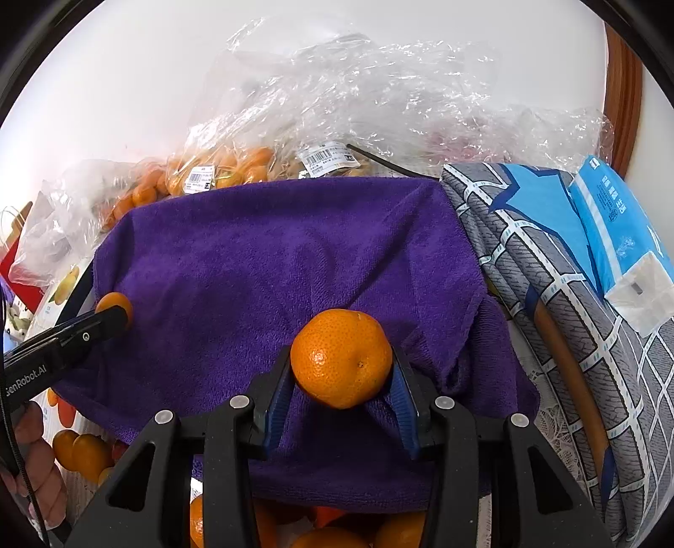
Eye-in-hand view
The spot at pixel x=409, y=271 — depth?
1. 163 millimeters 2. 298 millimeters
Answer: 1
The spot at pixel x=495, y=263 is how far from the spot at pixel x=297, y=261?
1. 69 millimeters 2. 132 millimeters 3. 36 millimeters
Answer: 2
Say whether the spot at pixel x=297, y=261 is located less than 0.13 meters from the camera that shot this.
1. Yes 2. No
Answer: 2
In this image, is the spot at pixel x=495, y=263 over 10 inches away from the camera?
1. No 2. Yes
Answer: 1
